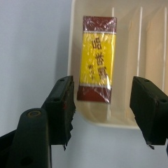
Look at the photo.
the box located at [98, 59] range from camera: 13 centimeters.
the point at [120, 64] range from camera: 22 centimeters.
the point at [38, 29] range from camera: 25 centimeters.
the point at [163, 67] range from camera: 20 centimeters.
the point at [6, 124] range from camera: 25 centimeters.
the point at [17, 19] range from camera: 25 centimeters.
